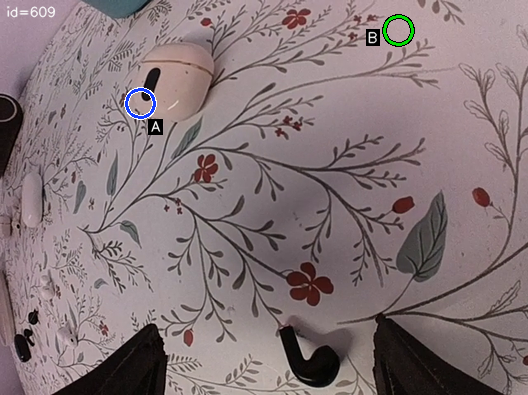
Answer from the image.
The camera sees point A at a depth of 13.8 cm.
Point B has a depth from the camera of 9.8 cm.
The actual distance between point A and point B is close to 13.3 cm.
